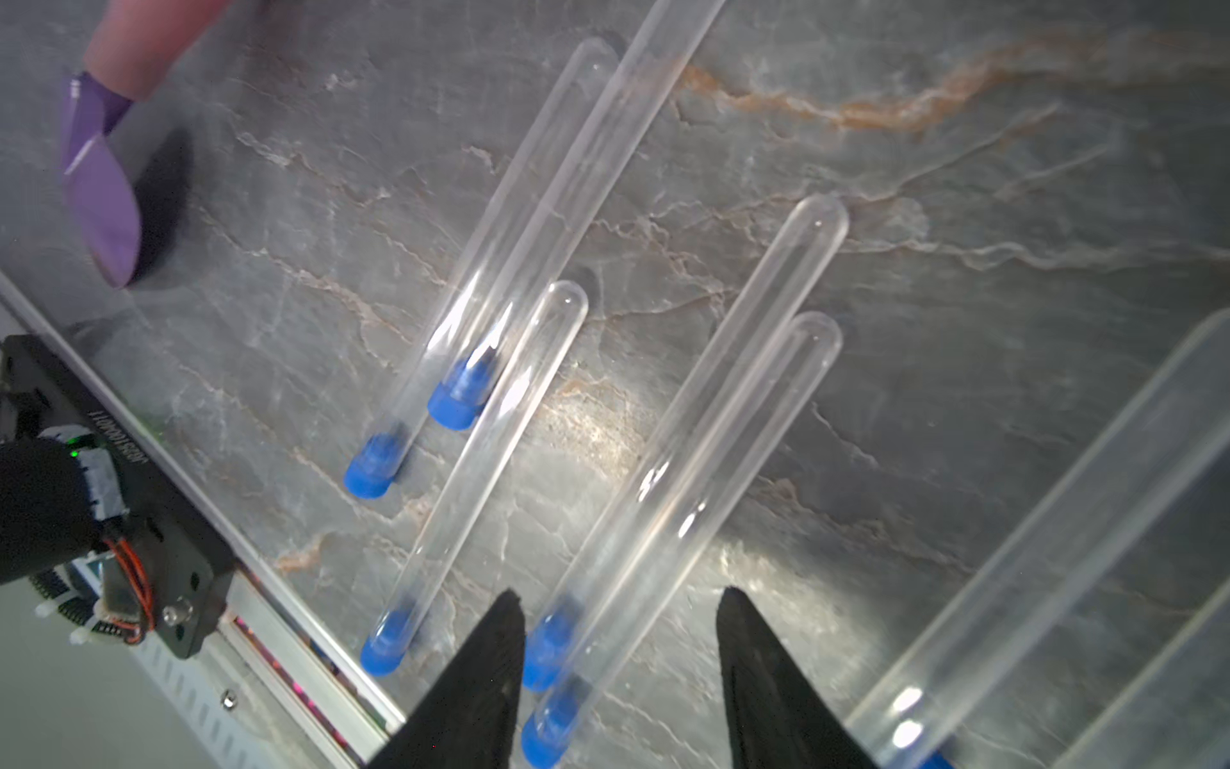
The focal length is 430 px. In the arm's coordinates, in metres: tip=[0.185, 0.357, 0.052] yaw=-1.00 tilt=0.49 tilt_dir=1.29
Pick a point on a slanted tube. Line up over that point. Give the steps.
Slanted tube: pixel (557, 318)
Going straight down, the gripper lands at: (663, 539)
Offset right in the image ≈ -0.035 m
Offset up in the image ≈ 0.063 m
Image right, in the arm's axes = (cos(yaw), sin(yaw)) = (cos(-1.00), sin(-1.00)) = (0.540, -0.841)
Image up, in the arm's axes = (-sin(yaw), cos(yaw)) = (0.841, 0.540)
Move = offset right · image right + offset up · image up = -0.035 · (0.540, -0.841) + 0.063 · (0.841, 0.540) = (0.034, 0.063) m
Target = tip + move = (0.185, 0.357) + (0.034, 0.063) = (0.219, 0.420) m
Length of the move = √(0.034² + 0.063²) = 0.072 m
Already lined up (within 0.02 m)? 0.072 ≥ 0.02, so no
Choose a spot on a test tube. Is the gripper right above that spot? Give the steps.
Test tube: pixel (446, 388)
Going straight down, the gripper lands at: (663, 539)
Offset right in the image ≈ -0.070 m
Offset up in the image ≈ 0.041 m
Image right, in the arm's axes = (cos(yaw), sin(yaw)) = (cos(-1.00), sin(-1.00)) = (0.540, -0.841)
Image up, in the arm's axes = (-sin(yaw), cos(yaw)) = (0.841, 0.540)
Move = offset right · image right + offset up · image up = -0.070 · (0.540, -0.841) + 0.041 · (0.841, 0.540) = (-0.003, 0.081) m
Target = tip + move = (0.185, 0.357) + (-0.003, 0.081) = (0.182, 0.438) m
Length of the move = √((-0.003)² + 0.081²) = 0.081 m
Lined up (within 0.02 m)? 0.081 ≥ 0.02, so no
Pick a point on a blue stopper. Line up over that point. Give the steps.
Blue stopper: pixel (378, 460)
Going straight down, the gripper lands at: (663, 539)
Offset right in the image ≈ -0.102 m
Offset up in the image ≈ 0.015 m
Image right, in the arm's axes = (cos(yaw), sin(yaw)) = (cos(-1.00), sin(-1.00)) = (0.540, -0.841)
Image up, in the arm's axes = (-sin(yaw), cos(yaw)) = (0.841, 0.540)
Move = offset right · image right + offset up · image up = -0.102 · (0.540, -0.841) + 0.015 · (0.841, 0.540) = (-0.042, 0.094) m
Target = tip + move = (0.185, 0.357) + (-0.042, 0.094) = (0.143, 0.451) m
Length of the move = √((-0.042)² + 0.094²) = 0.103 m
Already lined up (within 0.02 m)? 0.103 ≥ 0.02, so no
